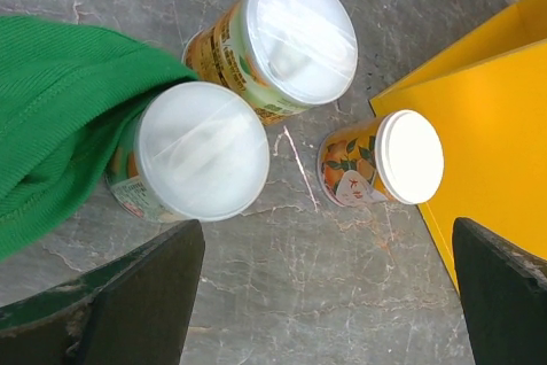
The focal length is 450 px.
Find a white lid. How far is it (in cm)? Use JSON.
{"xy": [202, 148], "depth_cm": 21.3}
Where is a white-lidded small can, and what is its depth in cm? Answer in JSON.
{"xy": [281, 48], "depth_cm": 23.3}
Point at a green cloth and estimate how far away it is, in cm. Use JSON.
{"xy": [52, 92], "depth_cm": 19.6}
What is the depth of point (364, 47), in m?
0.403
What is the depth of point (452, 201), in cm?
39.3
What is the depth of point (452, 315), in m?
0.438
